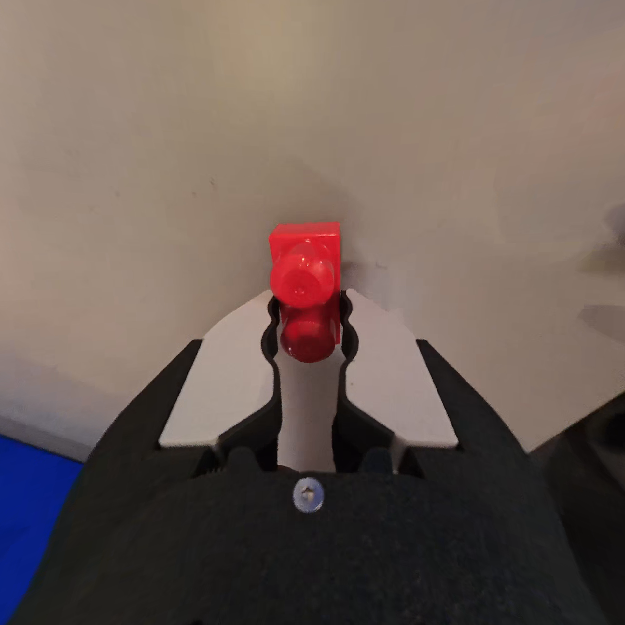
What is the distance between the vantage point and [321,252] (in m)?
0.11

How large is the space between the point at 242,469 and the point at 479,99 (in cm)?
17.6

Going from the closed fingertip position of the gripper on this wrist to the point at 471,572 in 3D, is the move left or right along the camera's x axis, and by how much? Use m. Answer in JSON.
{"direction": "right", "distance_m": 0.025}

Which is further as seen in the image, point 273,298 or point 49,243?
point 49,243

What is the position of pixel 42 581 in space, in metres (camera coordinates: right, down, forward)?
(-0.043, 0.043, 0.042)

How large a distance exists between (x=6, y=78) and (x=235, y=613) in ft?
0.70

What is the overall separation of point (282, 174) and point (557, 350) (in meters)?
0.21

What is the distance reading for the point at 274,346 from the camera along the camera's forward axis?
106mm

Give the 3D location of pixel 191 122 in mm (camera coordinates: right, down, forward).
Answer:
(-58, -92, 127)

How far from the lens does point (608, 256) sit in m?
0.15

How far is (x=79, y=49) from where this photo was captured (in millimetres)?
115

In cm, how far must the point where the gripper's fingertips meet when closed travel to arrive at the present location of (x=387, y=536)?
11.1

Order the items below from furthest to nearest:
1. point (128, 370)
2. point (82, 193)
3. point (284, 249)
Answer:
1. point (128, 370)
2. point (82, 193)
3. point (284, 249)

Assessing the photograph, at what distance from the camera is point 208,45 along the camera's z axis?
0.12 meters

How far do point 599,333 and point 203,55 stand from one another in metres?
0.28

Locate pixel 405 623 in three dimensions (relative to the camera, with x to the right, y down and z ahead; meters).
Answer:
(0.013, 0.043, 0.036)

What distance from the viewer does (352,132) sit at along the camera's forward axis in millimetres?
129

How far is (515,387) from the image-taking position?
0.644 ft

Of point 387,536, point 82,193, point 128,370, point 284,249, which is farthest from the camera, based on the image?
point 128,370

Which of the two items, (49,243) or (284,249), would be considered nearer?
(284,249)

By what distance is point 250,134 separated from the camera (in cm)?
12.9

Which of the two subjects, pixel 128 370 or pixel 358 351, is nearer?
pixel 358 351

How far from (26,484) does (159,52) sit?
0.30 m

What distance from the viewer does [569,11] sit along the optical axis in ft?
0.36

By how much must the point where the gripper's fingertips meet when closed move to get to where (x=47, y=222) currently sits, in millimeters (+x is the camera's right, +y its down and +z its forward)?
(-146, -40, 3)

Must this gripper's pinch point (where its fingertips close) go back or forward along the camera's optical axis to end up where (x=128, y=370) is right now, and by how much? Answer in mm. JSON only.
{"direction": "forward", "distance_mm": 46}
